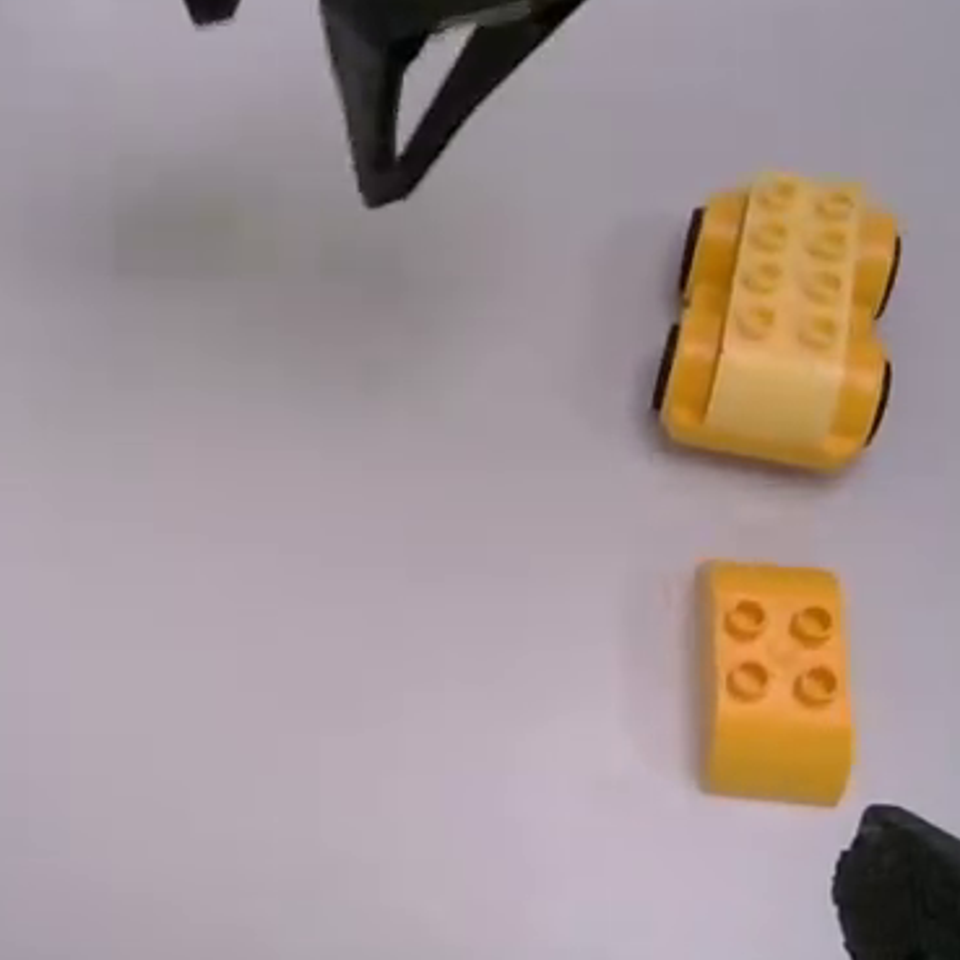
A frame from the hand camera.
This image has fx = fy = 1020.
Compute the depth of the yellow block @ <779, 690> in camera coordinates.
A: 0.246 metres
B: 0.172 metres
C: 0.120 metres
D: 0.352 metres
A
Length of the yellow block @ <779, 690> (longest side)?
A: 0.102 metres
B: 0.058 metres
C: 0.033 metres
B
For a 0.06 metres opening, is the yellow block @ <779, 690> narrow enough?
A: Yes
B: No
A
